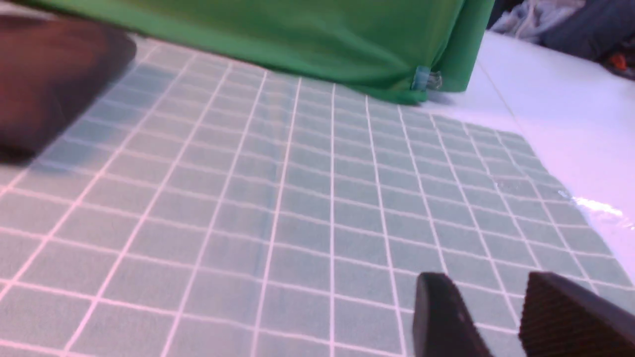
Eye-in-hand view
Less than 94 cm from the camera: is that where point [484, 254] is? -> yes
